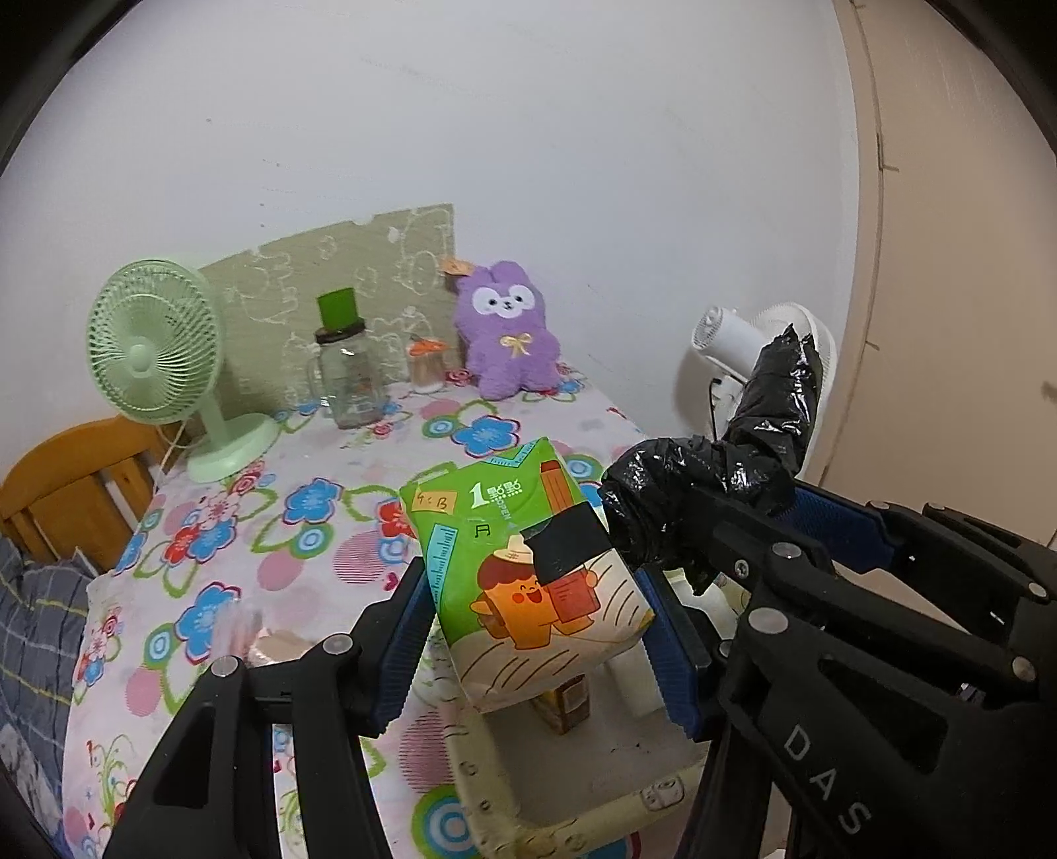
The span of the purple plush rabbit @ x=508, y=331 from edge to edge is 119 millimetres.
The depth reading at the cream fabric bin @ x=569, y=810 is 158 millimetres.
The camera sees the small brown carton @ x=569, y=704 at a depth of 168 millimetres.
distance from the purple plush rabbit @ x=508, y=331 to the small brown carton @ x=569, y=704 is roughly 479 millimetres
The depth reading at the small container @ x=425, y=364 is 571 millimetres.
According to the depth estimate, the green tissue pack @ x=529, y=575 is 102 millimetres from the camera.
